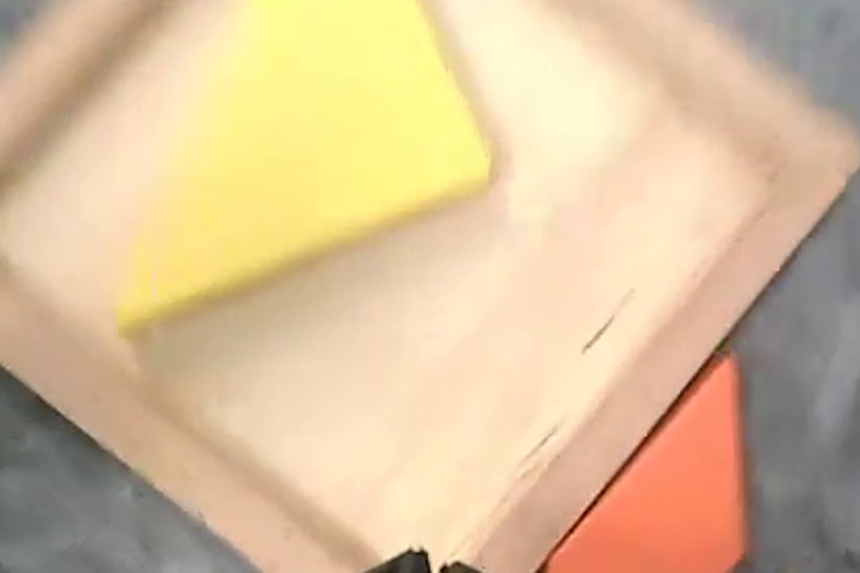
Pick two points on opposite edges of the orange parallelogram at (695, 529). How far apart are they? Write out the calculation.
Actual span ≈ 2.5 cm
Edges: (623, 470), (736, 563)
Apparent span = sqrt((736 - 623)^2 + (563 - 470)^2) = 146 px
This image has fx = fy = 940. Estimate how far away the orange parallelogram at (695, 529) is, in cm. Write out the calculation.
Distance from the camera = focal length * actual span / apparent span = 940 * 2.5 / 146 = 16.1 cm
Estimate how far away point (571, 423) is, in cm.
16.5
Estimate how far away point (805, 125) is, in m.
0.168
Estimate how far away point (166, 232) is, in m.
0.162
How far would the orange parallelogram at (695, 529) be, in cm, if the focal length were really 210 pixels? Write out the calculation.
Distance from the camera = focal length * actual span / apparent span = 210 * 2.5 / 146 = 3.6 cm
